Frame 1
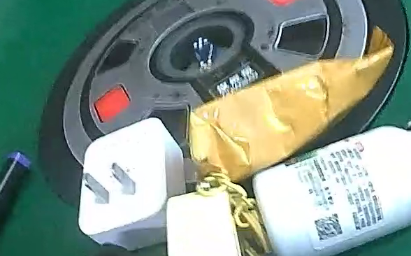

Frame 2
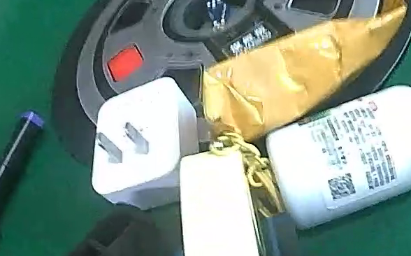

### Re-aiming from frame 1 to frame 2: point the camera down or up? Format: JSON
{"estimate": "down"}

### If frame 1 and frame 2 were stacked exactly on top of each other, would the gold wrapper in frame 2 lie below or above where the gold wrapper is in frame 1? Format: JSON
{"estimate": "above"}

